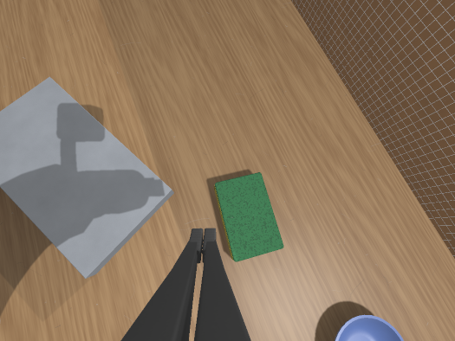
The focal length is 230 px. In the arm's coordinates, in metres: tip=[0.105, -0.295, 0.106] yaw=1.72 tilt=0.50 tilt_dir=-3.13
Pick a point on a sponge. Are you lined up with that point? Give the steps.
Sponge: at (247, 216)
Spot straight below the gripper: (202, 232)
Gap right in the image ~ 0.057 m
Gap up in the image ~ 0.019 m
Image right, in the arm's axes = (cos(yaw), sin(yaw)) = (cos(1.72), sin(1.72)) = (-0.149, 0.989)
Image up, in the arm's axes = (-sin(yaw), cos(yaw)) = (-0.989, -0.149)
Move = gap right * image right + gap up * image up = 0.057 * (-0.149, 0.989) + 0.019 * (-0.989, -0.149) = (-0.027, 0.054) m
New position = tip + move = (0.105, -0.295) + (-0.027, 0.054) = (0.078, -0.241) m
Distance to move = sqrt((-0.027)**2 + 0.054**2) = 0.060 m
Lined up (within 0.02 m)? 0.060 >= 0.02, so no
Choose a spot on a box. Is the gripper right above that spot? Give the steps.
Box: at (69, 175)
Spot straight below the gripper: (202, 232)
Gap right in the image ~ -0.167 m
Gap up in the image ~ 0.071 m
Image right, in the arm's axes = (cos(yaw), sin(yaw)) = (cos(1.72), sin(1.72)) = (-0.149, 0.989)
Image up, in the arm's axes = (-sin(yaw), cos(yaw)) = (-0.989, -0.149)
Move = gap right * image right + gap up * image up = -0.167 * (-0.149, 0.989) + 0.071 * (-0.989, -0.149) = (-0.045, -0.176) m
New position = tip + move = (0.105, -0.295) + (-0.045, -0.176) = (0.060, -0.471) m
Distance to move = sqrt((-0.045)**2 + (-0.176)**2) = 0.182 m
Lined up (within 0.02 m)? 0.182 >= 0.02, so no
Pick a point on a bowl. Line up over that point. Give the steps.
Bowl: at (370, 340)
Spot straight below the gripper: (202, 232)
Gap right in the image ~ 0.211 m
Gap up in the image ~ -0.132 m
Image right, in the arm's axes = (cos(yaw), sin(yaw)) = (cos(1.72), sin(1.72)) = (-0.149, 0.989)
Image up, in the arm's axes = (-sin(yaw), cos(yaw)) = (-0.989, -0.149)
Move = gap right * image right + gap up * image up = 0.211 * (-0.149, 0.989) + (-0.132) * (-0.989, -0.149) = (0.099, 0.228) m
New position = tip + move = (0.105, -0.295) + (0.099, 0.228) = (0.204, -0.067) m
Distance to move = sqrt(0.099**2 + 0.228**2) = 0.249 m
Lined up already (within 0.02 m)? 0.249 >= 0.02, so no
